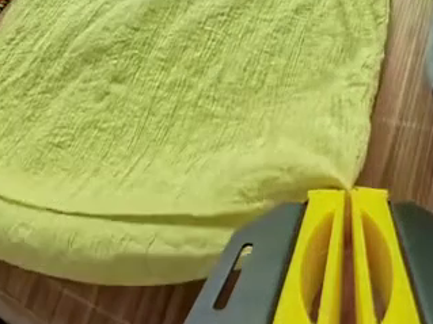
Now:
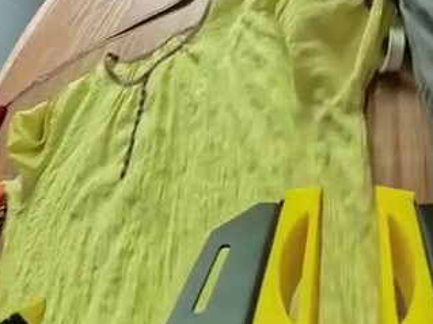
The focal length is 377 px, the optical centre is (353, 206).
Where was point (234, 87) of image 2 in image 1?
out of view
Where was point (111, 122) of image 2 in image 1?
out of view
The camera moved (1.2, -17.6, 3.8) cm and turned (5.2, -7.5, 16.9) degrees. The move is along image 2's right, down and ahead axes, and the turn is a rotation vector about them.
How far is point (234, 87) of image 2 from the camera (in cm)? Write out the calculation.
Match in image 1: out of view, so can't triangulate
Estimated depth ≈ 43.3 cm
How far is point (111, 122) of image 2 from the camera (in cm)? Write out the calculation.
Match in image 1: out of view, so can't triangulate
Estimated depth ≈ 49.8 cm
